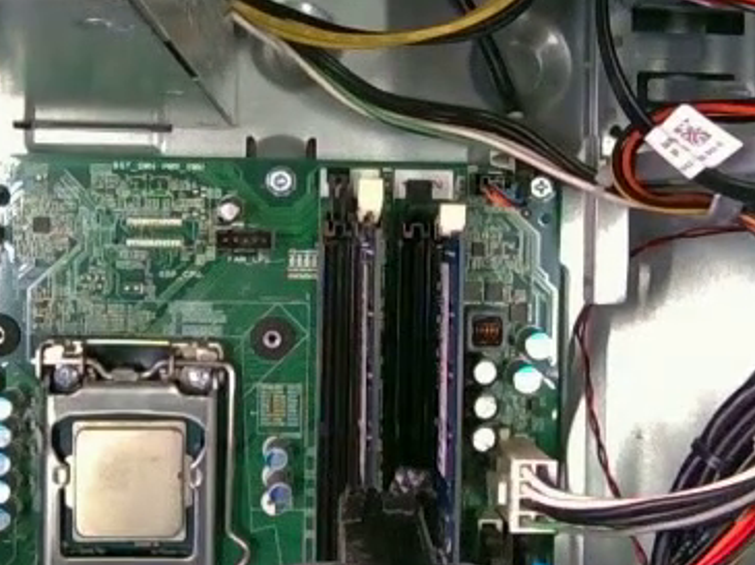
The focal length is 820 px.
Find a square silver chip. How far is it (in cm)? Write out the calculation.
Pixel: (129, 489)
Edges: (127, 421), (127, 541)
Size in the image = 541 - 421 = 120 px
Real size ~ 3.3 cm
Distance from the camera = focal length * real size / size in the image = 820 * 3.3 / 120 = 22.6 cm
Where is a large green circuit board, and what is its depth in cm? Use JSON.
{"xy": [110, 253], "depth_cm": 22.6}
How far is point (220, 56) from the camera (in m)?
0.189
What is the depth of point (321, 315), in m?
0.226
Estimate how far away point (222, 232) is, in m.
0.223
